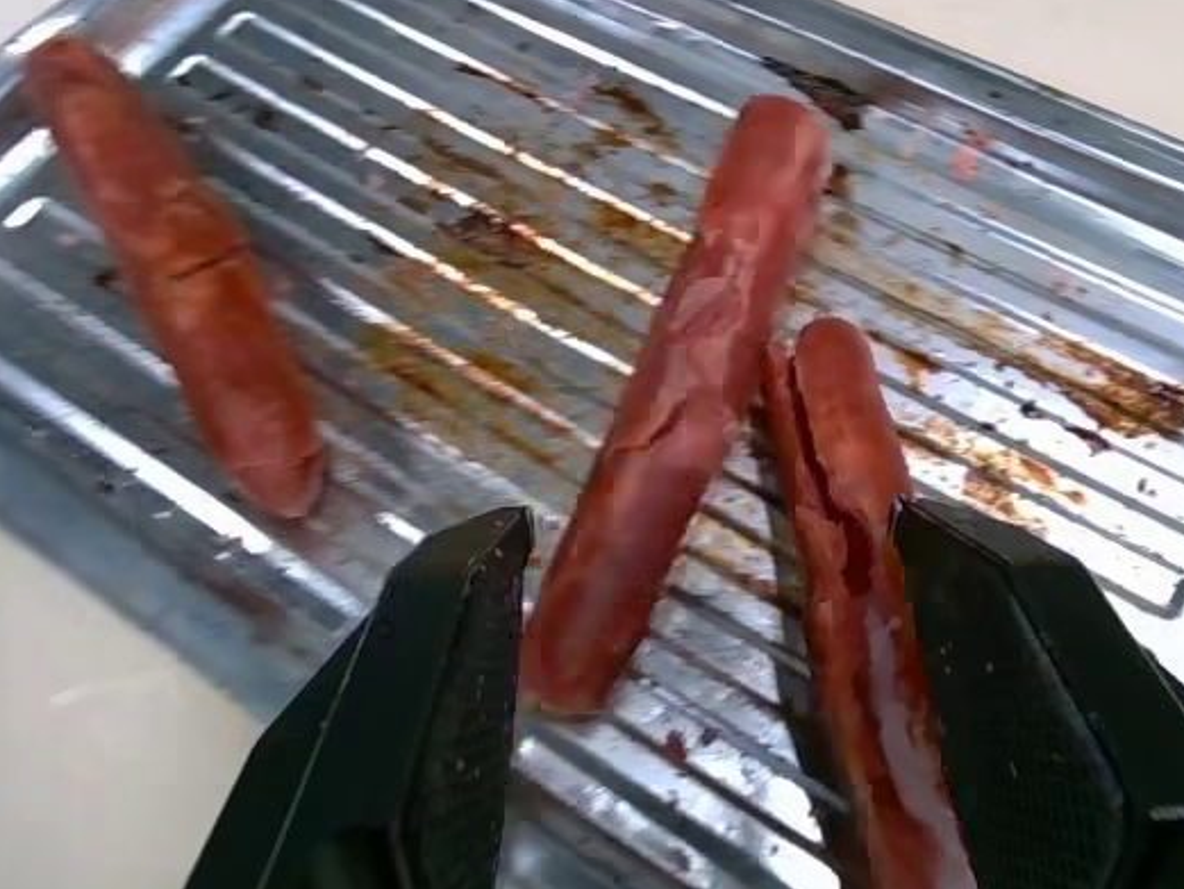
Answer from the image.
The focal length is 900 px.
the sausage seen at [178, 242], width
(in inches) Just about 0.8 in.
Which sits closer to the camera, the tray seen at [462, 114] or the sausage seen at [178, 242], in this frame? It looks like the sausage is nearer.
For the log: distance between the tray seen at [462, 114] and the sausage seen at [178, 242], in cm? Around 6.3 cm.
